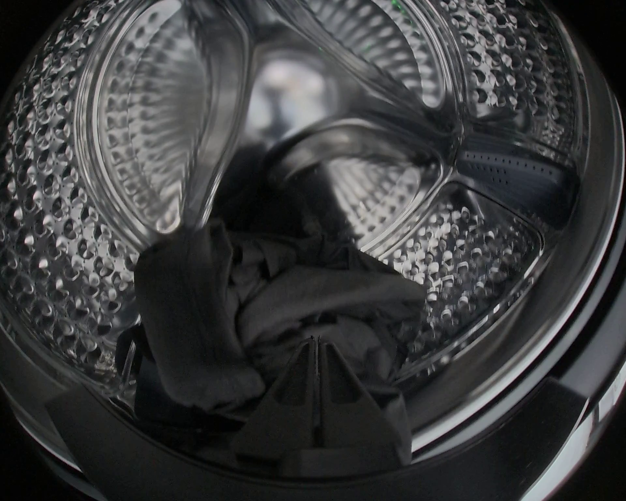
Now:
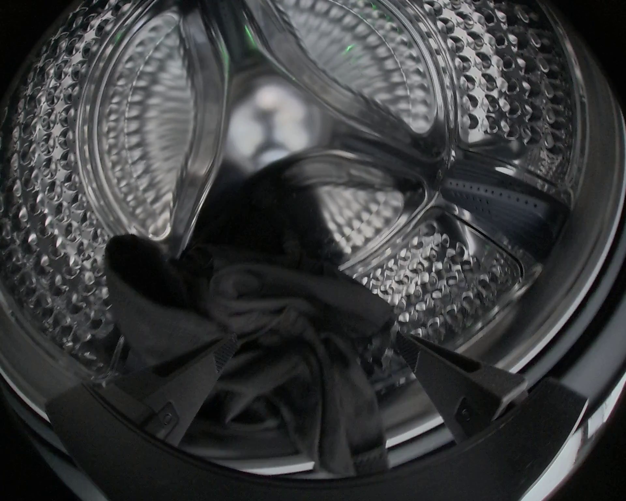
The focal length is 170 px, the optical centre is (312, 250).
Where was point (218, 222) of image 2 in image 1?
[234, 205]
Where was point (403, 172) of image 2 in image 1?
[418, 145]
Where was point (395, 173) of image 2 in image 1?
[410, 146]
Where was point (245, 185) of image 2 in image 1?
[263, 162]
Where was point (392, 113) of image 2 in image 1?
[405, 86]
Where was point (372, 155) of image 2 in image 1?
[387, 127]
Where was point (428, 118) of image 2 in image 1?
[438, 94]
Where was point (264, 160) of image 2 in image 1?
[283, 134]
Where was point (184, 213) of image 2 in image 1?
[196, 198]
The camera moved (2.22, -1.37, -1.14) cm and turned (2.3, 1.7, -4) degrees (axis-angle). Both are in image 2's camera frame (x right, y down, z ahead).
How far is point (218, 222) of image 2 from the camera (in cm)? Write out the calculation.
Same point in image 1: (234, 205)
Lens distortion: too large to triangulate
Estimated depth ≈ 17.2 cm
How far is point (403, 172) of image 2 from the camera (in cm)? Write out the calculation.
Same point in image 1: (418, 145)
Lens distortion: too large to triangulate
Estimated depth ≈ 20.2 cm
